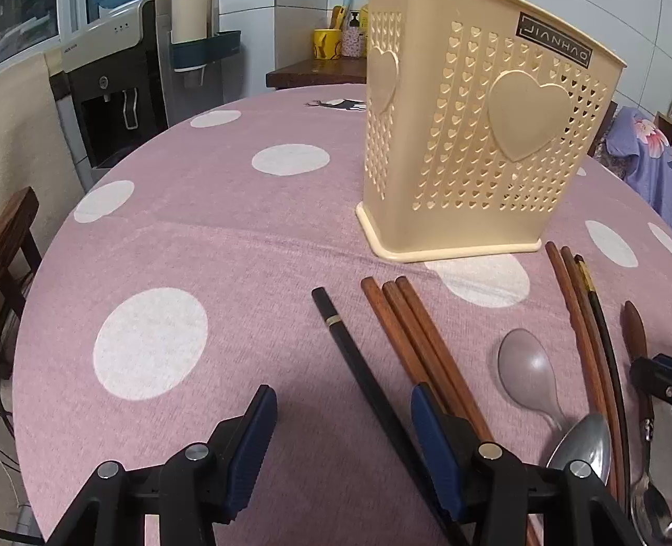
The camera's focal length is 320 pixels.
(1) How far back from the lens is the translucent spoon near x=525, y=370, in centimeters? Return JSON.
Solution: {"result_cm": 12.1}
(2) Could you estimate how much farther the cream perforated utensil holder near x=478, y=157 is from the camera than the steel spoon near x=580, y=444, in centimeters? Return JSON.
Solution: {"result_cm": 5.1}
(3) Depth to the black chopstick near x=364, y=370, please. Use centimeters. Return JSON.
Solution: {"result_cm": 13.3}
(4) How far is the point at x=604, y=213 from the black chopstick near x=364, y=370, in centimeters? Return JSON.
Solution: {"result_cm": 34.3}
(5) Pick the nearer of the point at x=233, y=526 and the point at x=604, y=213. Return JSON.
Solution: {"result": "point at x=233, y=526"}
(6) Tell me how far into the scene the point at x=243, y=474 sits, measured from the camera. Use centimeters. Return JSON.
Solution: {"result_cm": 7.1}
